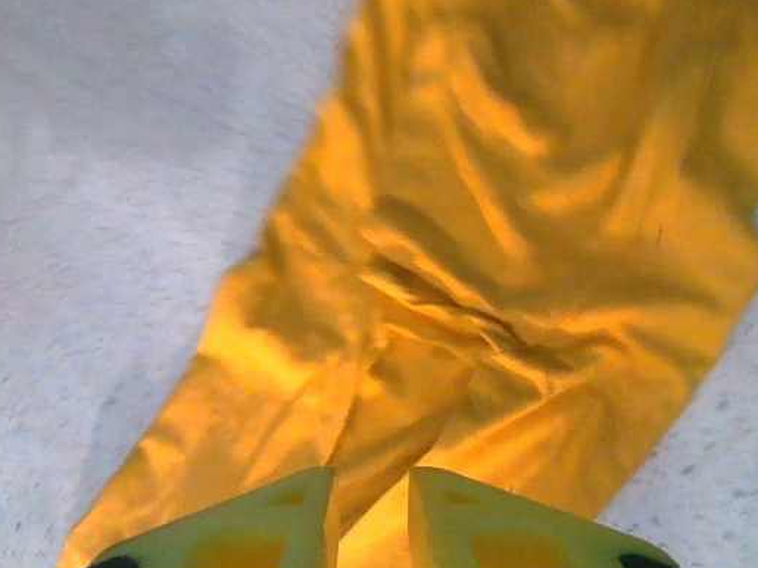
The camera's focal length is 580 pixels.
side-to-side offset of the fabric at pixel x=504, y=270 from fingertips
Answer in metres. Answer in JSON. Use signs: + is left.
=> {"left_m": -0.065}
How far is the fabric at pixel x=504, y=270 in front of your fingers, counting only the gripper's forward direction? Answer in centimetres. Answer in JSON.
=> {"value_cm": 18.3}
